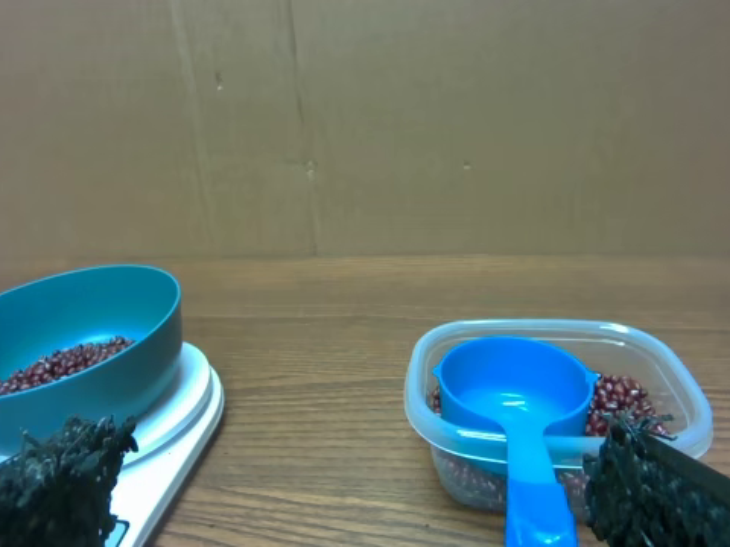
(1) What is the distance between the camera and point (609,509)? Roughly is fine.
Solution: Roughly 95 mm from the viewpoint.
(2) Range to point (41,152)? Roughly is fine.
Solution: Depth: 659 mm.
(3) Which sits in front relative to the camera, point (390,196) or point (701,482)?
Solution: The nearer one is point (701,482).
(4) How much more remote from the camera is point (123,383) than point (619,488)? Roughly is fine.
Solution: 205 mm farther.
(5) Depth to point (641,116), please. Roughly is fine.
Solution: I'd estimate 524 mm.
